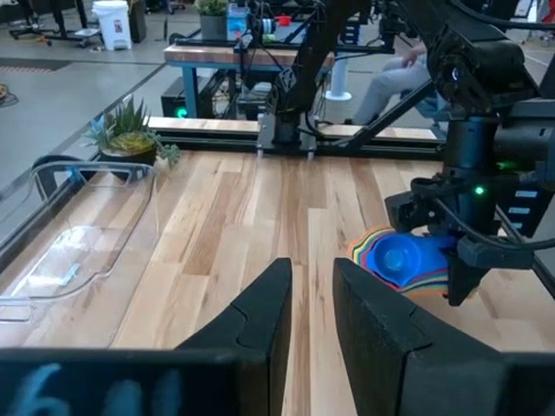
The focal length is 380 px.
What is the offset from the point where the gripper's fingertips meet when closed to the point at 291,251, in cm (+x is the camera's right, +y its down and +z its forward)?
(1.0, 4.3, 43.7)

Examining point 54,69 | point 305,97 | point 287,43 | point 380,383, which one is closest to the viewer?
point 380,383

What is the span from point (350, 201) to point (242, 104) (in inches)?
80.00

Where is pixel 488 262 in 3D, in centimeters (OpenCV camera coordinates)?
(18.5, 4.8, 32.5)

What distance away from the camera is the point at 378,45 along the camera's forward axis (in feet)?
5.89

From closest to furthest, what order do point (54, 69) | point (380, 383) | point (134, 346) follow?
point (380, 383)
point (134, 346)
point (54, 69)

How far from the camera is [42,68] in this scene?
484.5 centimetres

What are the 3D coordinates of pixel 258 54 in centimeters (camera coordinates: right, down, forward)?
(-8.8, -71.4, 175.0)

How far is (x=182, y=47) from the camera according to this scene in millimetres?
1790

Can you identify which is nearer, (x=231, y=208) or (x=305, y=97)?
(x=231, y=208)

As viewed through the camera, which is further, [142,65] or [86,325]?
[142,65]

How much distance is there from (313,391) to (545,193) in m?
0.74

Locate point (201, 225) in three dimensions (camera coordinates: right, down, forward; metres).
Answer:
(-0.119, 0.028, 0.595)

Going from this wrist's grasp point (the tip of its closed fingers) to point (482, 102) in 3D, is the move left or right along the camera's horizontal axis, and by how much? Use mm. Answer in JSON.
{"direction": "right", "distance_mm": 175}

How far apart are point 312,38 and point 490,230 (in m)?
0.42

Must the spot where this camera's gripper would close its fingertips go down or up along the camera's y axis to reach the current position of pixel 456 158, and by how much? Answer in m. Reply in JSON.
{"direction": "up", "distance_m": 0.069}

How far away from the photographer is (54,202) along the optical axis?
60.9 cm

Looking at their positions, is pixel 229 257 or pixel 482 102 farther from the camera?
pixel 229 257

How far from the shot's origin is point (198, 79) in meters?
2.06

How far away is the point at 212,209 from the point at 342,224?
0.22m

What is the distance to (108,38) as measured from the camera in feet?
18.05

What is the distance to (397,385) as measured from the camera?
0.204 feet

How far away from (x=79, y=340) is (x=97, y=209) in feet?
0.88

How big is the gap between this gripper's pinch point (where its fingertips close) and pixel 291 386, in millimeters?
307

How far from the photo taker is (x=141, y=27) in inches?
231.58

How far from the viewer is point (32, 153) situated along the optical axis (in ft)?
9.42

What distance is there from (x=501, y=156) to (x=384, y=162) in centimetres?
45.6
